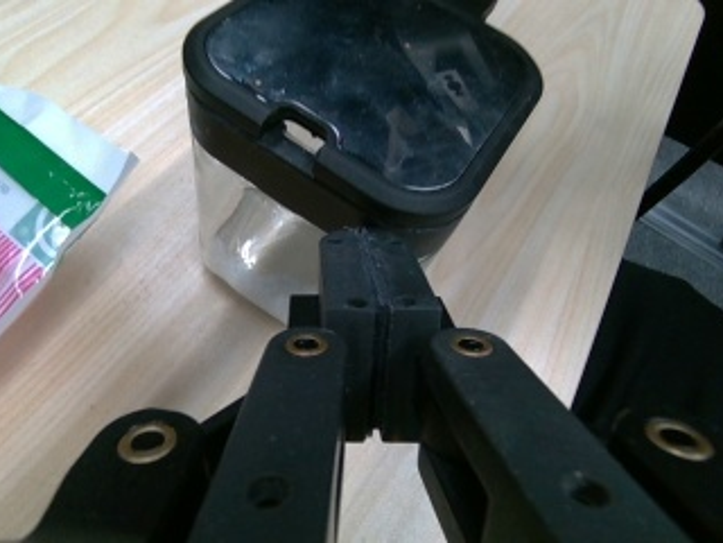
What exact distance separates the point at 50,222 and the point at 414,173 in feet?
0.276

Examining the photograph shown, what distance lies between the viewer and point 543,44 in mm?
300

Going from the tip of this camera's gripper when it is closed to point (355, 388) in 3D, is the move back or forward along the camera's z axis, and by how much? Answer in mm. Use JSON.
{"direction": "back", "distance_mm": 29}

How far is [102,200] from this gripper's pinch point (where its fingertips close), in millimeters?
66

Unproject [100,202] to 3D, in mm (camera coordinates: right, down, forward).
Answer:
(-62, -16, 112)

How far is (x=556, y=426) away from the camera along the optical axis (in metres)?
0.059

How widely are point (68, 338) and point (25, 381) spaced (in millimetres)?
17

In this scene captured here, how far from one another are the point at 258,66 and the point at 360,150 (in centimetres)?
3.0

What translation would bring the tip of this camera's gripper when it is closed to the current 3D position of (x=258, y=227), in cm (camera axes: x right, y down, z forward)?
(-2.9, -1.3, 1.3)

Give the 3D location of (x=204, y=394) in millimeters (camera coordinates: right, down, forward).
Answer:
(-51, 40, 155)

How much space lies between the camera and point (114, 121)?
19.8 cm

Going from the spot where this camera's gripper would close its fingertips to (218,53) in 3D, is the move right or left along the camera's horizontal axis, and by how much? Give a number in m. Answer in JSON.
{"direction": "left", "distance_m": 0.033}

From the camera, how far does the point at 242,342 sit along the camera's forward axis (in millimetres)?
167

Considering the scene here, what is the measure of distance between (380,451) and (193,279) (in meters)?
0.088

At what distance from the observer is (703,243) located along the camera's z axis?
1.177 metres

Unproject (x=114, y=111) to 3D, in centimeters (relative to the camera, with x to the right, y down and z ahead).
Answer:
(-10.5, -6.7, 20.0)

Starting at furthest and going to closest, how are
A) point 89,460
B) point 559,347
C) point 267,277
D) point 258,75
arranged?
point 559,347 → point 267,277 → point 258,75 → point 89,460

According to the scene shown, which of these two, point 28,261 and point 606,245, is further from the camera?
point 606,245

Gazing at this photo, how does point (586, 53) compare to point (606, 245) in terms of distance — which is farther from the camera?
point (586, 53)

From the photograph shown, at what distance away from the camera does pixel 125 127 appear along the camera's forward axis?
0.197m

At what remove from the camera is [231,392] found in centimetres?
15.8

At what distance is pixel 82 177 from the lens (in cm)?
11.5

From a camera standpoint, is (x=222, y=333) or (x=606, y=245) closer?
(x=222, y=333)

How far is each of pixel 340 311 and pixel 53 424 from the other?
0.115 meters

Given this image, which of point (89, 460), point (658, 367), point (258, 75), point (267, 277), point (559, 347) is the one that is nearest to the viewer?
point (89, 460)

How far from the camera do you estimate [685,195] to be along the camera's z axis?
1.250 m

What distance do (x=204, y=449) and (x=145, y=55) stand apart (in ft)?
0.710
